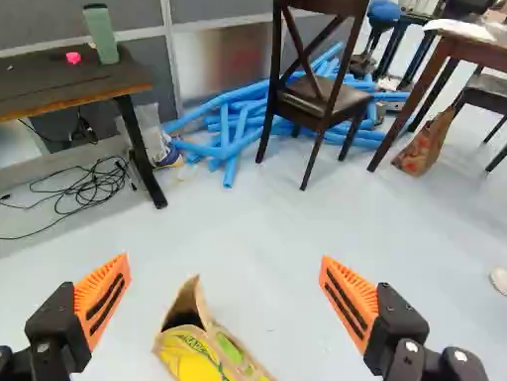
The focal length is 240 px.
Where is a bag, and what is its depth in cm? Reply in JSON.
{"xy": [419, 156], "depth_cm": 142.5}
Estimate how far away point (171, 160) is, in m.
1.489
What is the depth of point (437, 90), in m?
1.568
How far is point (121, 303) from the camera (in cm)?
96.1
